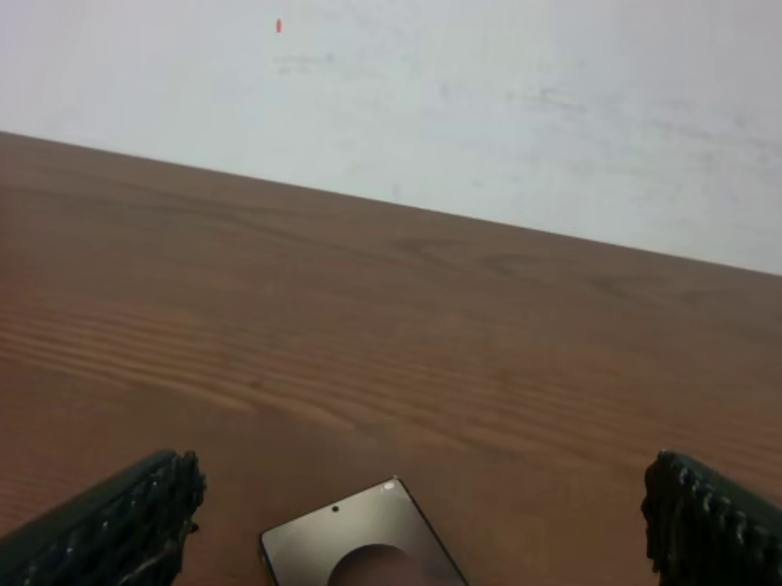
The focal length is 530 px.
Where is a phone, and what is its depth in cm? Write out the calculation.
Pixel: (364, 542)
Edge pixels: (266, 531), (434, 531)
Size in pixels = 434 - 266 = 168 px
Real size ≈ 7.9 cm
Depth = focal length · real size / size in pixels = 530 · 7.9 / 168 = 24.9 cm
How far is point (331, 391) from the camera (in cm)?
34.2
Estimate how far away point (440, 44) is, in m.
0.530
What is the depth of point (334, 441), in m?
0.307
